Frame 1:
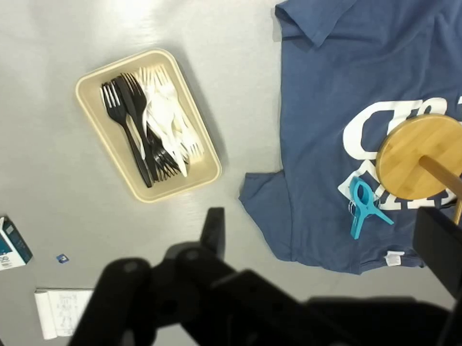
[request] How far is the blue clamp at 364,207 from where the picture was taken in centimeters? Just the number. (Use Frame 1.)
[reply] 66
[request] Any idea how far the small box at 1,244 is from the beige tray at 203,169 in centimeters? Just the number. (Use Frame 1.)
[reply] 40
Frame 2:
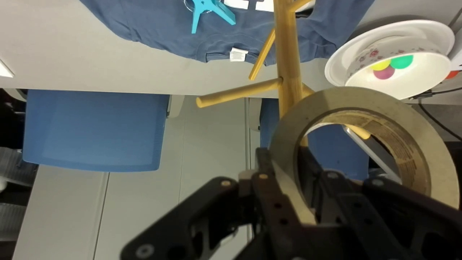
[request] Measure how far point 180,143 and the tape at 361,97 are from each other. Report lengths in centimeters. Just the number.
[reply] 163
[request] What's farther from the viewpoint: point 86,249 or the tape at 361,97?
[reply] point 86,249
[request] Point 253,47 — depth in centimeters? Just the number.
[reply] 56
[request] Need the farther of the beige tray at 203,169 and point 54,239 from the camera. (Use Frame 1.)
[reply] point 54,239
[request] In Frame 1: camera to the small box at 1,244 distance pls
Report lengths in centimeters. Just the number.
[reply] 67
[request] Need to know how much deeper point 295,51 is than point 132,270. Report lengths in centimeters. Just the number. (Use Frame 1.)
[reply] 43
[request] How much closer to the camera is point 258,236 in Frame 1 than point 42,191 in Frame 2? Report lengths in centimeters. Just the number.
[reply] 96
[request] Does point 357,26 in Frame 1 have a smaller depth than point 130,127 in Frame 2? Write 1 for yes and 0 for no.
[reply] 1
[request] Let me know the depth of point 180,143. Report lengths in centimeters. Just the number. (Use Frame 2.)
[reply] 174
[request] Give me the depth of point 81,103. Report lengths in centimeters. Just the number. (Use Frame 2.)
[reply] 95
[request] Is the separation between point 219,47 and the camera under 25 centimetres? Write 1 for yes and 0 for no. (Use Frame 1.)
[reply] 0
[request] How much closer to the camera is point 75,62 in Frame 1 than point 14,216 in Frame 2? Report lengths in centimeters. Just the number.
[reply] 118
